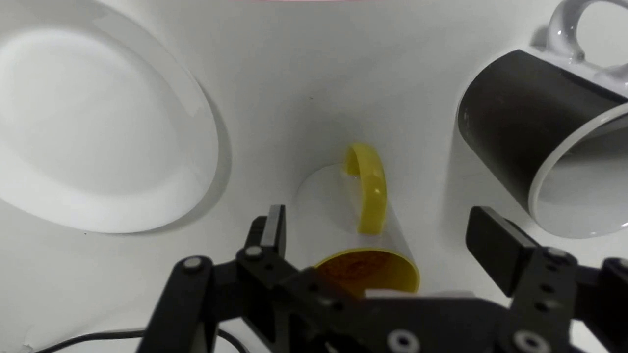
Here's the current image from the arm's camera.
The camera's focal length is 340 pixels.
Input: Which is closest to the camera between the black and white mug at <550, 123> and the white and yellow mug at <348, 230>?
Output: the black and white mug
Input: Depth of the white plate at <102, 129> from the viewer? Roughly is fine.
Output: 254 mm
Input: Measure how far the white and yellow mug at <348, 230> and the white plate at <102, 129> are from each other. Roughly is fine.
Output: 198 mm
